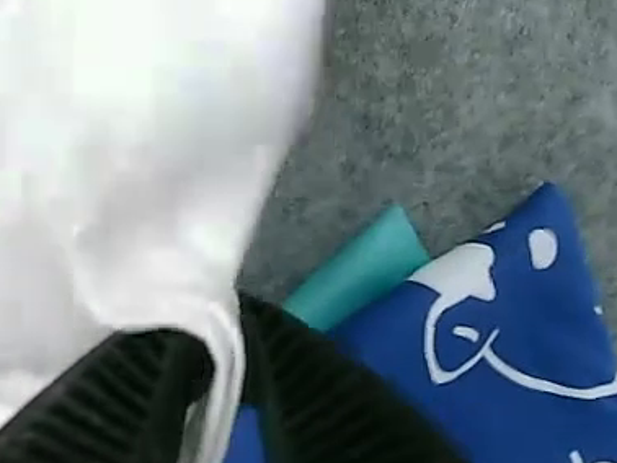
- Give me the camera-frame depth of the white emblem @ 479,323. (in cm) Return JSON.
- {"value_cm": 20.3}
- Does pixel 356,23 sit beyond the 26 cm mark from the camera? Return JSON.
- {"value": false}
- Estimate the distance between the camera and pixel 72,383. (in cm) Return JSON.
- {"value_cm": 10.4}
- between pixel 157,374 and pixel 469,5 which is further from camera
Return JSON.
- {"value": "pixel 469,5"}
